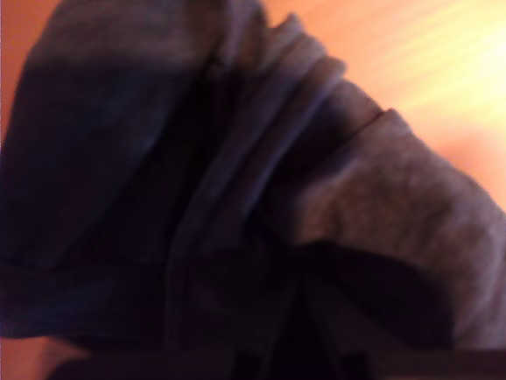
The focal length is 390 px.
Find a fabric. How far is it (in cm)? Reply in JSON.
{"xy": [191, 144], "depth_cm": 12.5}
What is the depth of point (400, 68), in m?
0.112
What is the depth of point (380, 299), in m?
0.110
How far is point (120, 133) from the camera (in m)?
0.122
